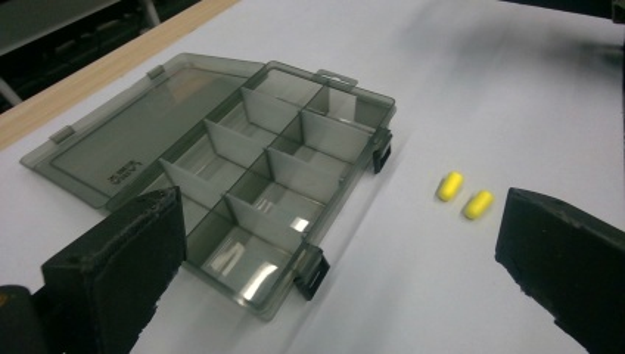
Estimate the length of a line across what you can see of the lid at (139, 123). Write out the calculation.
True size ~ 19.8 cm
Edges: (59, 185), (226, 59)
Size in the image = sqrt((226 - 59)**2 + (185 - 59)**2) = 209 px
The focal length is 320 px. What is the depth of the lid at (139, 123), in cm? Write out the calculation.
Depth = focal length * true size / size in the image = 320 * 19.8 / 209 = 30.3 cm
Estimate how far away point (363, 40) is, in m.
0.407
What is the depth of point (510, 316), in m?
0.197
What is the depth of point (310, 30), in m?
0.427
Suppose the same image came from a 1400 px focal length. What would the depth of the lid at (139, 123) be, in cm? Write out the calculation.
Depth = focal length * true size / size in the image = 1400 * 19.8 / 209 = 132.6 cm
